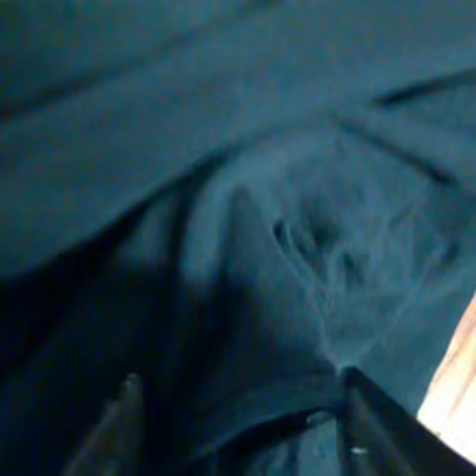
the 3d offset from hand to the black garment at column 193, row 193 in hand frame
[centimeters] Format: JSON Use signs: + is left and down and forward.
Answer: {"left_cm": 0.8, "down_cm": -3.6, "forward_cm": 2.9}
